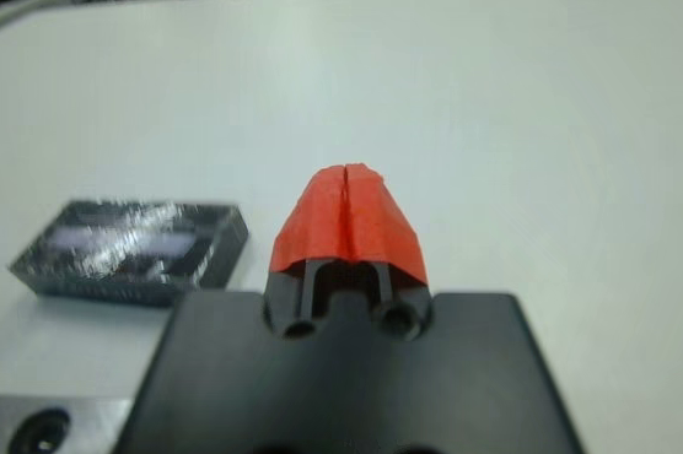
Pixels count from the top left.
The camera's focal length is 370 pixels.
From where the picture was taken, the closed box is about 7.3 in away.
The overall length of the closed box works out to 4.4 in.
